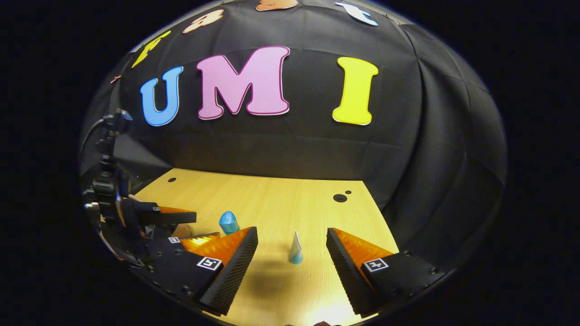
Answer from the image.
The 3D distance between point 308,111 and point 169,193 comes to 731 millimeters.
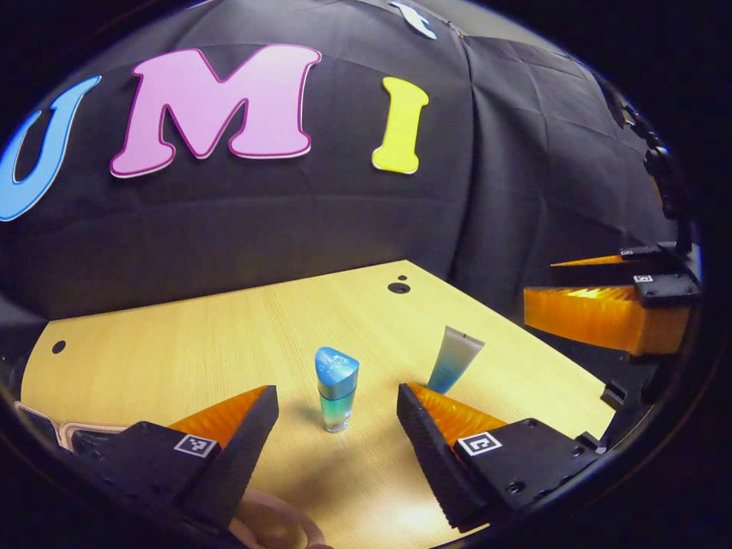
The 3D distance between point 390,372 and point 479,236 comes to 615 millimeters.
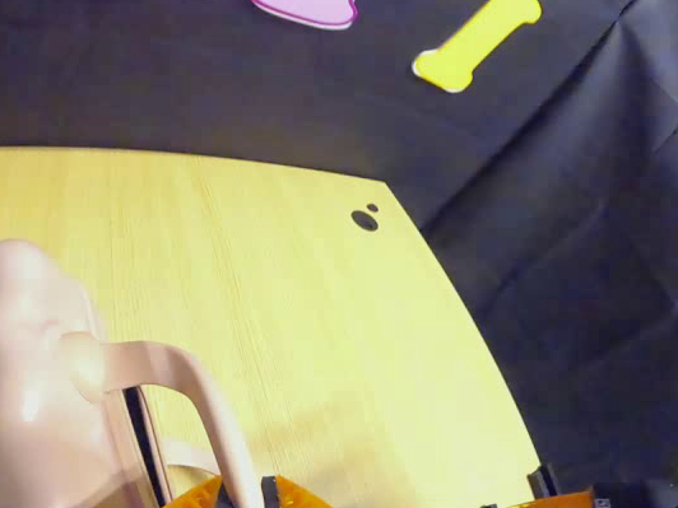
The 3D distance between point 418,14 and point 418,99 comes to 168 millimeters.
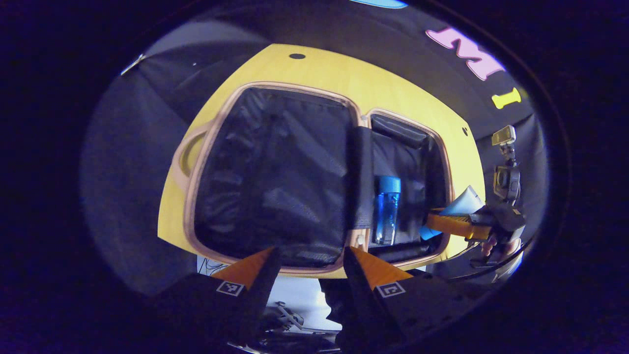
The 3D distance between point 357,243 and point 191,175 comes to 226 millimeters.
